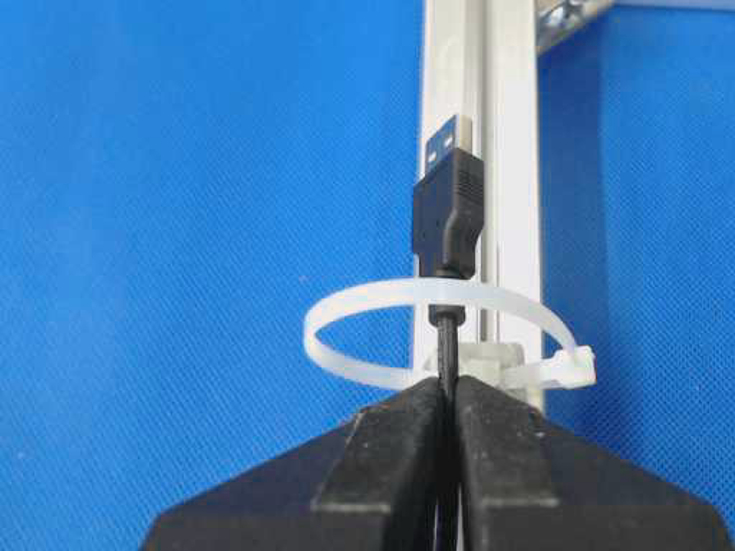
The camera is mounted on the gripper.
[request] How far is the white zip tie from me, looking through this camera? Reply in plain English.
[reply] The z-distance from the camera to the white zip tie is 18.8cm.
